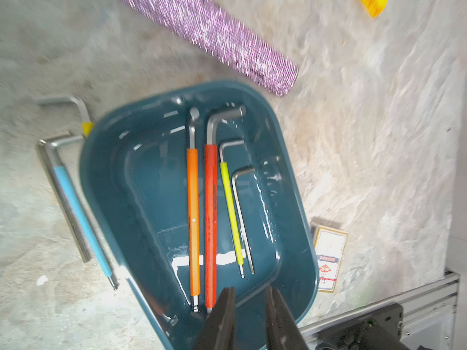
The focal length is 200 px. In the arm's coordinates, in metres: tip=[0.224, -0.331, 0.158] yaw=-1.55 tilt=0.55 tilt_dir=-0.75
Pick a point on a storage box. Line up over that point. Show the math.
Storage box: pixel (149, 181)
Spot straight below the gripper: (206, 216)
Offset right in the image: about -0.056 m
Offset up in the image: about 0.039 m
Image right, in the arm's axes = (cos(yaw), sin(yaw)) = (cos(-1.55), sin(-1.55)) = (0.021, -1.000)
Image up, in the arm's axes = (-sin(yaw), cos(yaw)) = (1.000, 0.021)
Move = offset right * image right + offset up * image up = -0.056 * (0.021, -1.000) + 0.039 * (1.000, 0.021) = (0.038, 0.057) m
Goal = tip + move = (0.224, -0.331) + (0.038, 0.057) = (0.262, -0.274) m
Distance to move = sqrt(0.038^2 + 0.057^2) = 0.069 m
Lined up to begin with (within 0.02 m)? 0.069 >= 0.02, so no
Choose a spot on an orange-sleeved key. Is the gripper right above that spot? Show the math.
Orange-sleeved key: pixel (193, 224)
Spot straight below the gripper: (206, 216)
Offset right in the image: about -0.015 m
Offset up in the image: about -0.007 m
Image right, in the arm's axes = (cos(yaw), sin(yaw)) = (cos(-1.55), sin(-1.55)) = (0.021, -1.000)
Image up, in the arm's axes = (-sin(yaw), cos(yaw)) = (1.000, 0.021)
Move = offset right * image right + offset up * image up = -0.015 * (0.021, -1.000) + (-0.007) * (1.000, 0.021) = (-0.007, 0.015) m
Goal = tip + move = (0.224, -0.331) + (-0.007, 0.015) = (0.217, -0.316) m
Distance to move = sqrt((-0.007)^2 + 0.015^2) = 0.017 m
Lined up (within 0.02 m)? 0.017 < 0.02, so yes
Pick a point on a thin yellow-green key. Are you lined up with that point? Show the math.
Thin yellow-green key: pixel (231, 211)
Spot straight below the gripper: (206, 216)
Offset right in the image: about 0.030 m
Offset up in the image: about 0.001 m
Image right, in the arm's axes = (cos(yaw), sin(yaw)) = (cos(-1.55), sin(-1.55)) = (0.021, -1.000)
Image up, in the arm's axes = (-sin(yaw), cos(yaw)) = (1.000, 0.021)
Move = offset right * image right + offset up * image up = 0.030 * (0.021, -1.000) + 0.001 * (1.000, 0.021) = (0.002, -0.030) m
Goal = tip + move = (0.224, -0.331) + (0.002, -0.030) = (0.226, -0.361) m
Distance to move = sqrt(0.002^2 + (-0.030)^2) = 0.030 m
Lined up (within 0.02 m)? 0.030 >= 0.02, so no
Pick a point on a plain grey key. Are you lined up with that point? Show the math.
Plain grey key: pixel (65, 199)
Spot straight below the gripper: (206, 216)
Offset right in the image: about -0.126 m
Offset up in the image: about 0.027 m
Image right, in the arm's axes = (cos(yaw), sin(yaw)) = (cos(-1.55), sin(-1.55)) = (0.021, -1.000)
Image up, in the arm's axes = (-sin(yaw), cos(yaw)) = (1.000, 0.021)
Move = offset right * image right + offset up * image up = -0.126 * (0.021, -1.000) + 0.027 * (1.000, 0.021) = (0.024, 0.127) m
Goal = tip + move = (0.224, -0.331) + (0.024, 0.127) = (0.248, -0.204) m
Distance to move = sqrt(0.024^2 + 0.127^2) = 0.129 m
Lined up (within 0.02 m)? 0.129 >= 0.02, so no
